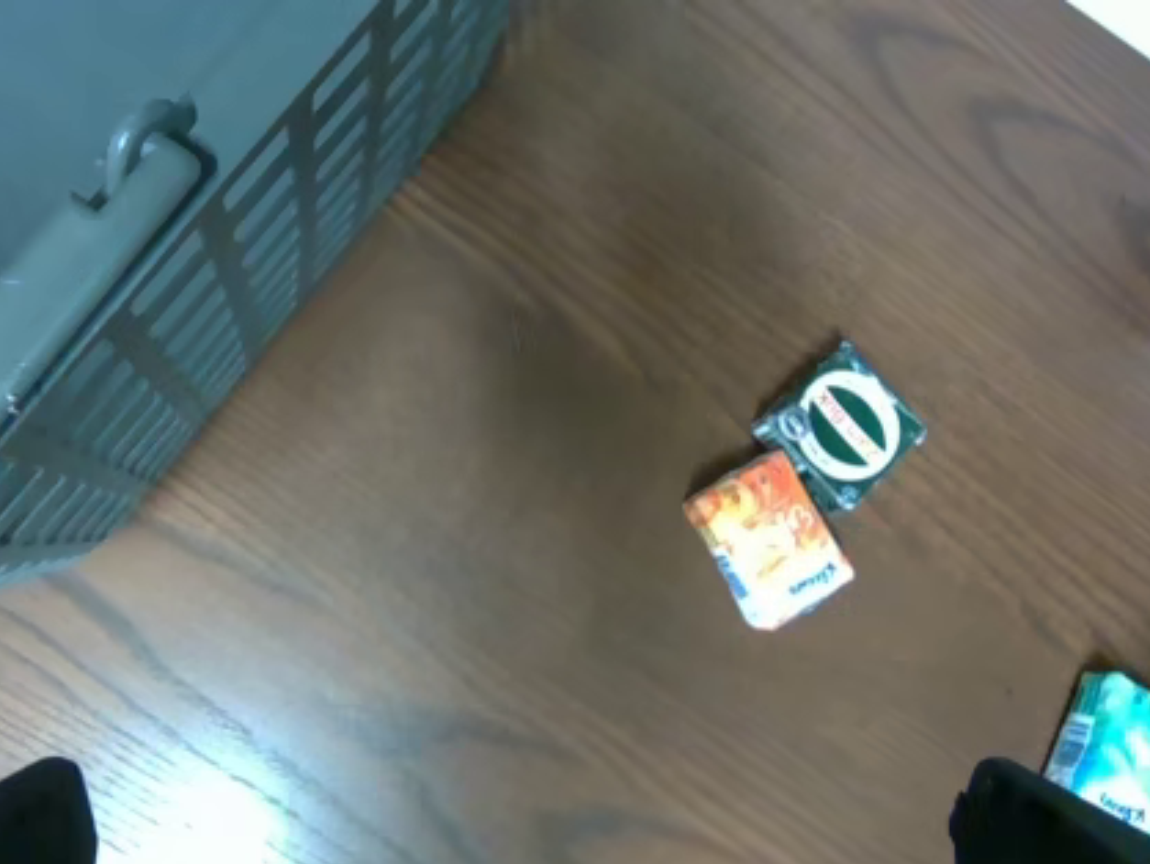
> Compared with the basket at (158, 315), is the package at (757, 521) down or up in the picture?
down
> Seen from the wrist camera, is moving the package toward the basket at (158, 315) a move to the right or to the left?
left
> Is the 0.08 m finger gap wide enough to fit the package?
yes
